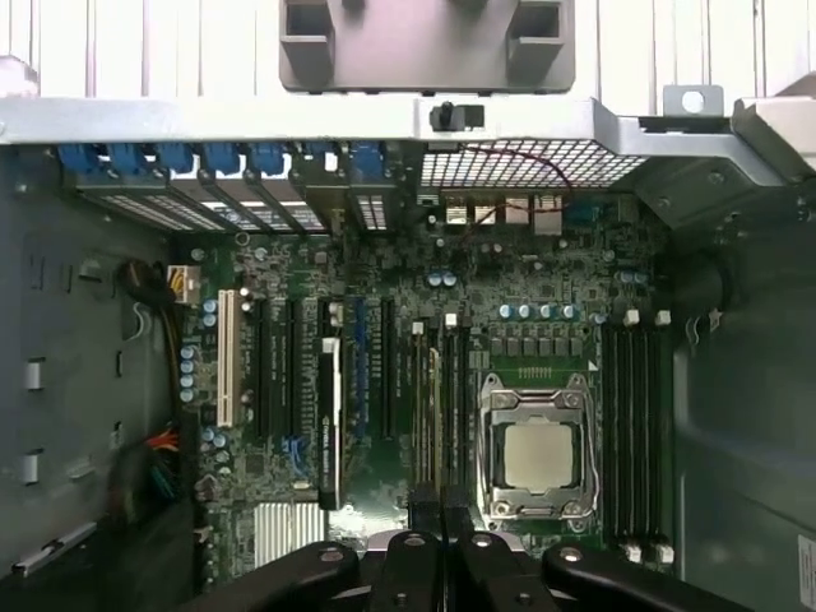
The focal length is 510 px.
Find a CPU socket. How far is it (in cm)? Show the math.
Pixel: (537, 436)
Opposite edges: (536, 390), (538, 518)
Size in pixels = √((538 − 536)² + (518 − 390)²) = 128 px
Real size ≈ 8.2 cm
Depth = focal length × real size / size in pixels = 510 × 8.2 / 128 = 32.7 cm
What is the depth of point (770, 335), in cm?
24.1
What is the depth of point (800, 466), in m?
0.222
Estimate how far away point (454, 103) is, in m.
0.184
